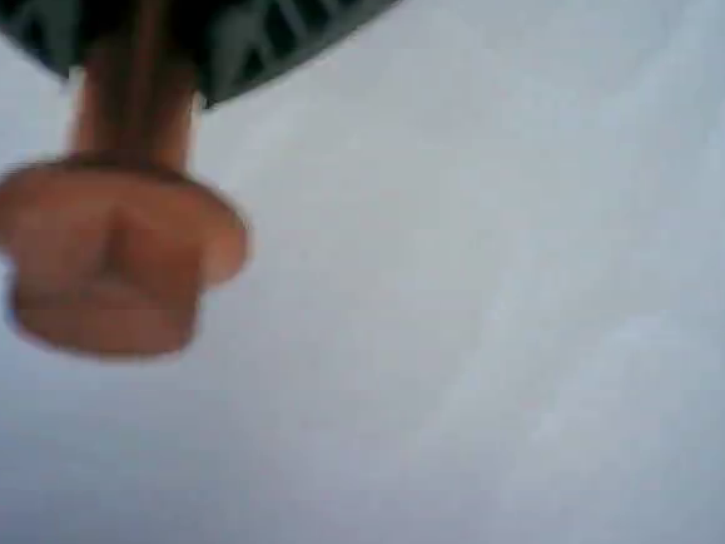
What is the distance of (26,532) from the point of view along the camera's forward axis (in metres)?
0.229

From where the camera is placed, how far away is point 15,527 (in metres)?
0.229

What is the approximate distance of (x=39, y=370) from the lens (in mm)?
225

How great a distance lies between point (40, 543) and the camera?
23.0 cm

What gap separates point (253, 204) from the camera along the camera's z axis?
22.6 centimetres

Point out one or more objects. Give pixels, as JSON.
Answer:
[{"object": "orange bolt", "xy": [110, 257]}, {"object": "white paper", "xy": [522, 283]}]

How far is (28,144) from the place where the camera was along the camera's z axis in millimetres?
220

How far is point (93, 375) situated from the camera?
226 mm
